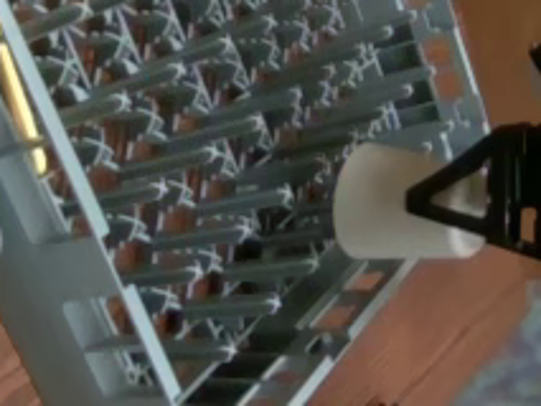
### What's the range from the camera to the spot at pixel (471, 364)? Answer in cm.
It's 92.1 centimetres away.

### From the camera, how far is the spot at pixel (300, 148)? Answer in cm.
It's 68.2 centimetres away.

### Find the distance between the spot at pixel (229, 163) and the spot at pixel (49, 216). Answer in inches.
8.9 inches or so.

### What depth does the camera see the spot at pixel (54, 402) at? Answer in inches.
The depth is 18.7 inches.

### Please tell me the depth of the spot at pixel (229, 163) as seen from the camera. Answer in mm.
Roughly 622 millimetres from the viewpoint.

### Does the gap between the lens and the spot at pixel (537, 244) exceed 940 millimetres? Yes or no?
No.

